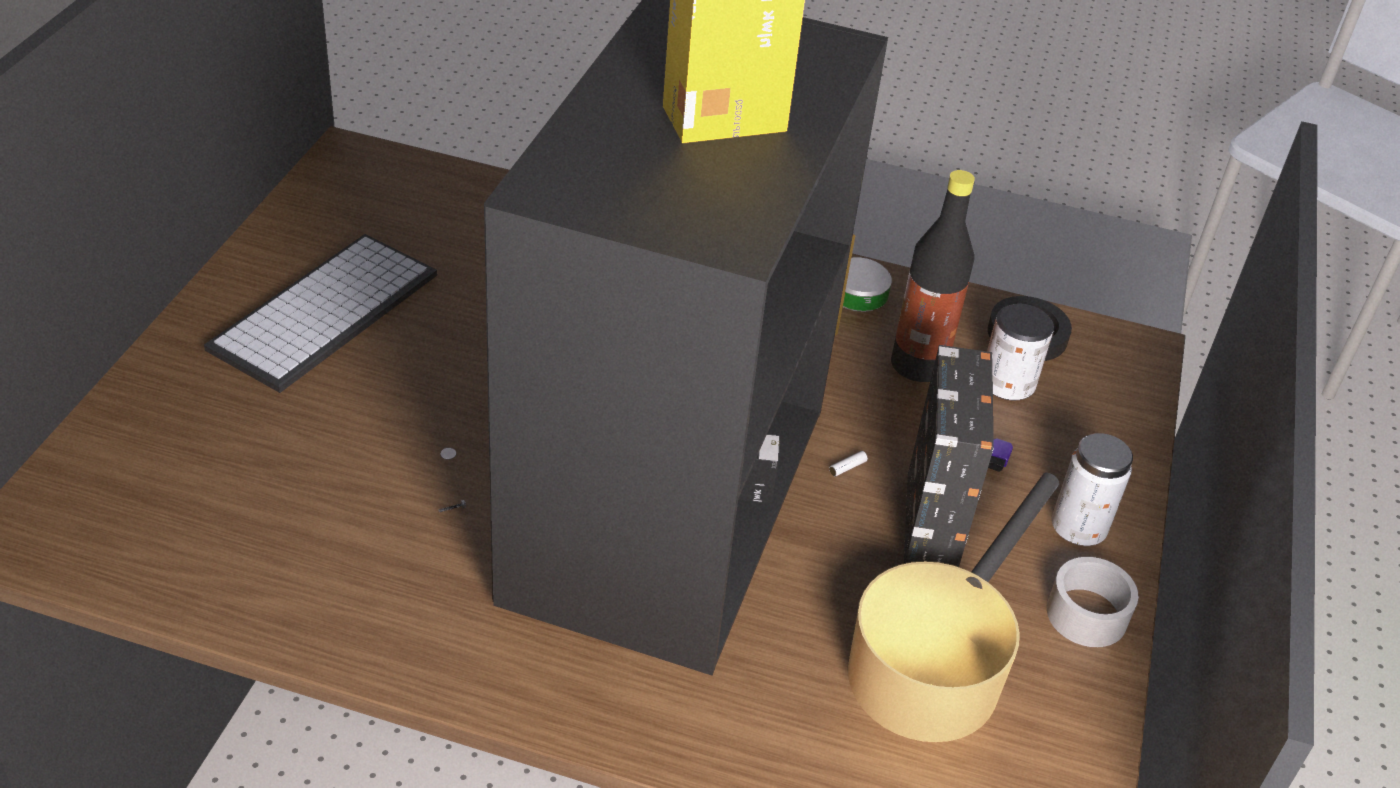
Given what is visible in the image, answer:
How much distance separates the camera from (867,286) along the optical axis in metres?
2.128

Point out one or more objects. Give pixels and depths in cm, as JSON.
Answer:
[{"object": "bottle", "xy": [936, 285], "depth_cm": 193.5}, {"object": "can", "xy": [866, 285], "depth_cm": 213.0}]

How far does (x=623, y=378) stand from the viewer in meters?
1.425

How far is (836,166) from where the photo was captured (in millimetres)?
1729

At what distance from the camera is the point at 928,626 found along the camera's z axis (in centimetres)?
173.4

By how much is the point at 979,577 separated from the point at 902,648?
0.120 meters

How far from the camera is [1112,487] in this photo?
5.825 ft

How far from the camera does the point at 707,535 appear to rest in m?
1.525

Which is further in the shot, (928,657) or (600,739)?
(928,657)

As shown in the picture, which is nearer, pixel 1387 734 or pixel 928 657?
pixel 928 657

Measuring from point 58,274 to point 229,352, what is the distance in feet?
0.798

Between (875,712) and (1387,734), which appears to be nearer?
(875,712)

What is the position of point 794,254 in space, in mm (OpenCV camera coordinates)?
(108, -160, 1771)

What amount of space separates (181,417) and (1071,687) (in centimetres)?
109.8

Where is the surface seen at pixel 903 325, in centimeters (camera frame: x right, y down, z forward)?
(26.4, -8.9, 200.9)

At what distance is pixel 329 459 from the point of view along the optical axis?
1.857m

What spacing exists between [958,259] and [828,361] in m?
0.205

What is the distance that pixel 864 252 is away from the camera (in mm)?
3194
